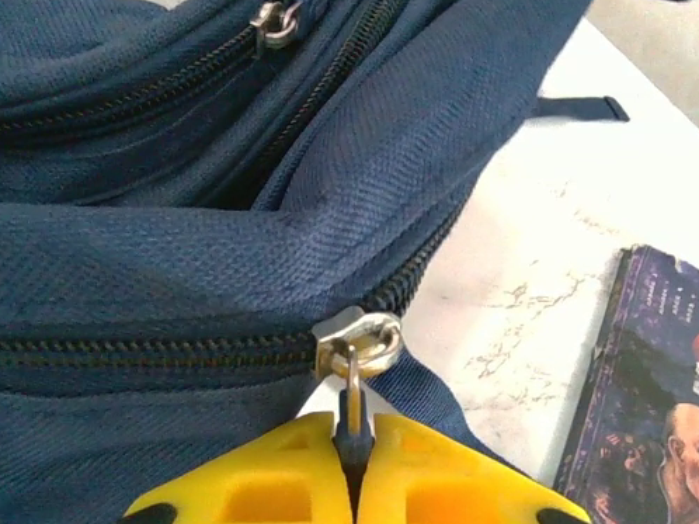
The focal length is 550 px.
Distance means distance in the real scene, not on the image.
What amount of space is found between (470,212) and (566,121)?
15.4cm

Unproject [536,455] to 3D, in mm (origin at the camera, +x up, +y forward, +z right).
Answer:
(-86, 241, 83)

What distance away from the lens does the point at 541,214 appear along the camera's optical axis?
0.34 m

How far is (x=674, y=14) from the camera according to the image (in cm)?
52.4

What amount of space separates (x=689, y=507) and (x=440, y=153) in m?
0.23

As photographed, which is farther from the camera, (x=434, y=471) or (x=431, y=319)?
(x=431, y=319)

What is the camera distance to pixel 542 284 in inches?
12.02

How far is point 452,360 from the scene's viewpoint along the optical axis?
10.06 inches

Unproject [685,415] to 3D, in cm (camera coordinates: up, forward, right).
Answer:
(-7.5, 26.4, 16.5)

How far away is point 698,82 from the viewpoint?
51.9 cm

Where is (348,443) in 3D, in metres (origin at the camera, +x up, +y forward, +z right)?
(-0.026, 0.078, 0.000)

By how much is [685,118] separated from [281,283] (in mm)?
526

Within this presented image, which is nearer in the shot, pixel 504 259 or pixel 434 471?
pixel 434 471

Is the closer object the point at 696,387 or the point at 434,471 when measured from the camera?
the point at 434,471

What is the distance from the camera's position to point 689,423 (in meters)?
0.26

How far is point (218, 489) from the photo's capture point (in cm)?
6.7

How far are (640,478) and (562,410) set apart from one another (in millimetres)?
42

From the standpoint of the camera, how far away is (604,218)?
0.36m

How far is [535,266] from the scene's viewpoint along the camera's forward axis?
0.31m

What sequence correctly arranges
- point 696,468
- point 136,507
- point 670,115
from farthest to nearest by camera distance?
point 670,115
point 696,468
point 136,507

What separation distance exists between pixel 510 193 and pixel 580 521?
0.983 feet

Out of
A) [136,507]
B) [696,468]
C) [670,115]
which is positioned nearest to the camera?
[136,507]

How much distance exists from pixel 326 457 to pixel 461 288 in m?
0.22
